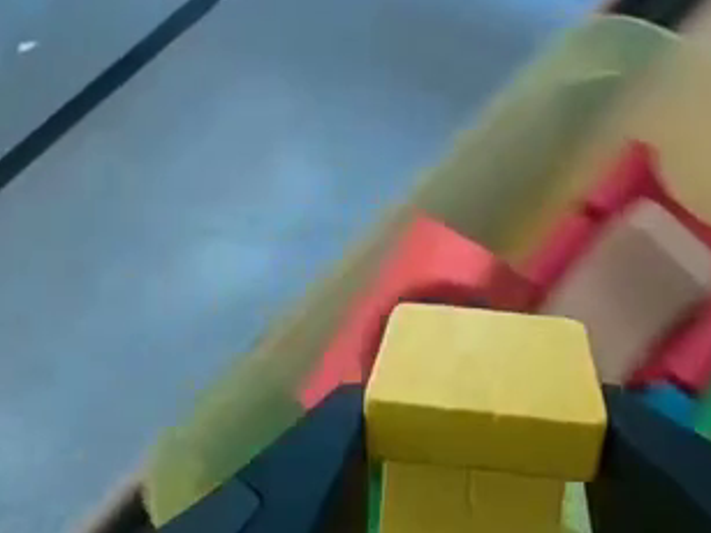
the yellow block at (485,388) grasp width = 3.0 cm
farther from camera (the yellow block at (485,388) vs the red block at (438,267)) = The red block
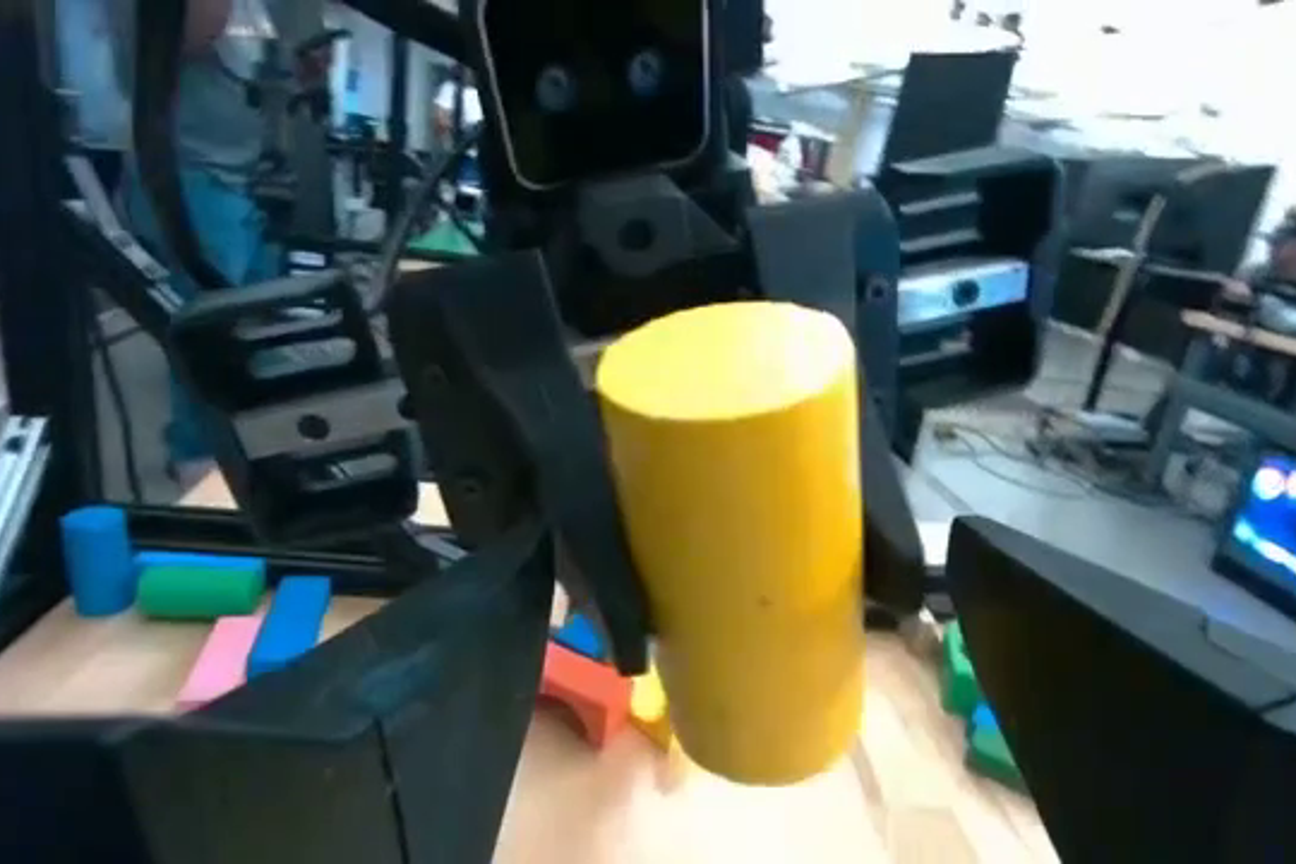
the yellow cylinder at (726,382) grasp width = 2.6 cm
